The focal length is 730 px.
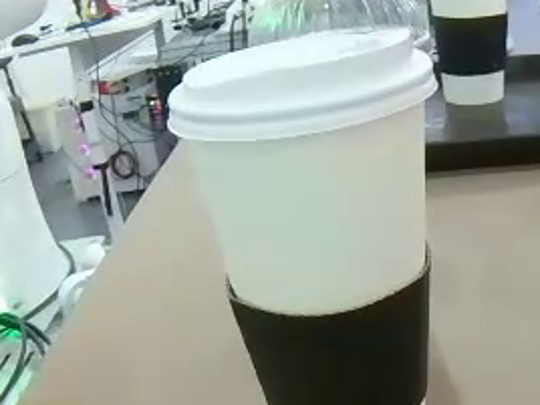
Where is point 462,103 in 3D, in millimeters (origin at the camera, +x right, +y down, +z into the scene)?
(192, -104, 723)

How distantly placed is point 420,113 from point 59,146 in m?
4.14

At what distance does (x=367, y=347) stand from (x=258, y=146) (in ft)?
0.27

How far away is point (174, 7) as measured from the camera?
2598 millimetres

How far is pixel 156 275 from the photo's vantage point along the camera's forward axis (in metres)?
0.49

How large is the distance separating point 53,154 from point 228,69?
13.450 ft

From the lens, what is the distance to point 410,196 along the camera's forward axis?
0.773 ft

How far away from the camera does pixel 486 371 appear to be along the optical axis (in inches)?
12.98

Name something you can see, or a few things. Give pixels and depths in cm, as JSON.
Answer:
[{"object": "white cup", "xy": [317, 248], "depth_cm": 22.7}]

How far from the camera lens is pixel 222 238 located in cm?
24.6

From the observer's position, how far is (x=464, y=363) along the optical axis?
0.34 metres

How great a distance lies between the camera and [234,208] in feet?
0.76

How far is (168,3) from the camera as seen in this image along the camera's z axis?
2.61m

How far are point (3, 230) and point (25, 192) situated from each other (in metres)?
0.05

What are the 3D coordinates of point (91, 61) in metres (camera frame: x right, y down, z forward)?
(-0.615, -0.484, 2.426)

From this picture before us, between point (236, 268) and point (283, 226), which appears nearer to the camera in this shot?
point (283, 226)

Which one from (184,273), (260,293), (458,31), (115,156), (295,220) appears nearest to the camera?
(295,220)

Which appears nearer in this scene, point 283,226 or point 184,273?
point 283,226
